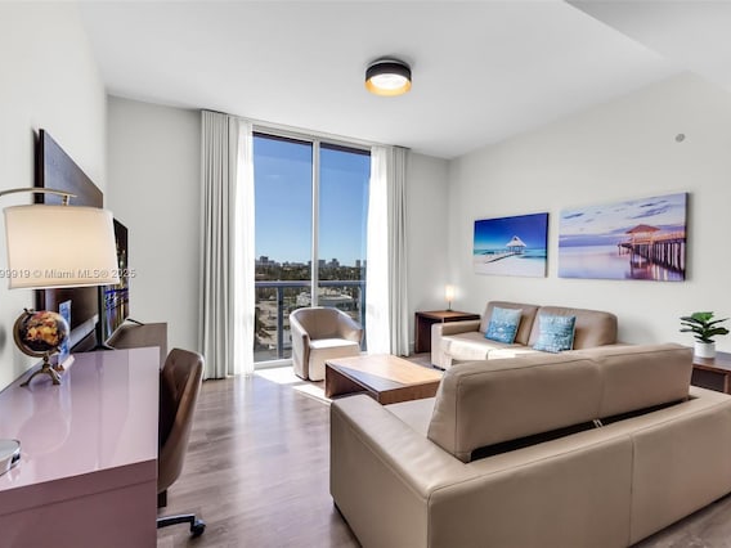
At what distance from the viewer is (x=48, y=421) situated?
3.67ft

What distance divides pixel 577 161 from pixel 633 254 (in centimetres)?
114

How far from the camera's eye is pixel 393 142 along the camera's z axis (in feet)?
16.6

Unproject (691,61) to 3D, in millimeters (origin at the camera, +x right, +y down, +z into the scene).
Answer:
(1797, -1171, 2079)

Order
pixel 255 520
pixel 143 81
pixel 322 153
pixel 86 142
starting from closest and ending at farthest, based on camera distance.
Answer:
1. pixel 255 520
2. pixel 86 142
3. pixel 143 81
4. pixel 322 153

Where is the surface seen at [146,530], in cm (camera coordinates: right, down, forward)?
(-48, 57, 89)

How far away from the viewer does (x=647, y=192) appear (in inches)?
132

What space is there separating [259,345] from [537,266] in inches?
132

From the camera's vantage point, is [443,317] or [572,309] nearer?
[572,309]

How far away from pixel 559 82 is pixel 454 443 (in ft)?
10.6

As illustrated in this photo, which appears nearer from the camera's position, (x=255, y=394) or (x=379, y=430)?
(x=379, y=430)

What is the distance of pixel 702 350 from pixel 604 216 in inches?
58.1

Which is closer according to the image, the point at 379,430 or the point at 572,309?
the point at 379,430

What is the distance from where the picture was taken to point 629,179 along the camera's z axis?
11.4ft

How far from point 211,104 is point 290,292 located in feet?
7.25

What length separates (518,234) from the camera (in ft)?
15.0

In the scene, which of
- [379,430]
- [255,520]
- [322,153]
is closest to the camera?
[379,430]

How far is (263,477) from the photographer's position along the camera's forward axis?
2.31 metres

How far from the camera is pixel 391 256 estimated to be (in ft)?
17.4

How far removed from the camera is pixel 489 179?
507cm

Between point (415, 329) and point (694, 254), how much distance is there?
3.32 metres

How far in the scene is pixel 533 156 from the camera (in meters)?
4.43

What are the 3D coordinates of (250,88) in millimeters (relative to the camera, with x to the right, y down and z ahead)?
(-1029, -1673, 3577)
